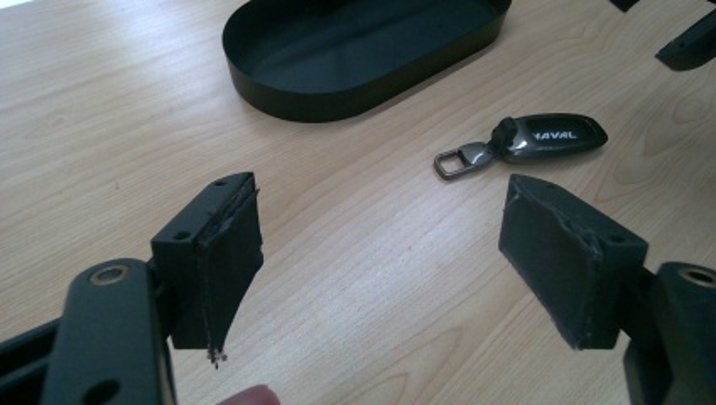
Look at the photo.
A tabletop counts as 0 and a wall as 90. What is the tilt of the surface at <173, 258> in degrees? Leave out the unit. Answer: 52
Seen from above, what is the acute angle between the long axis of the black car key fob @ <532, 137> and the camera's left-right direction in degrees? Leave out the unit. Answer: 14
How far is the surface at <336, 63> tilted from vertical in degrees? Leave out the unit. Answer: 90
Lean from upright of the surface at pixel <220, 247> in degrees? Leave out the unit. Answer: 4
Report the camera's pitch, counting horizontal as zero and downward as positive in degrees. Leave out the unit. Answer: 56
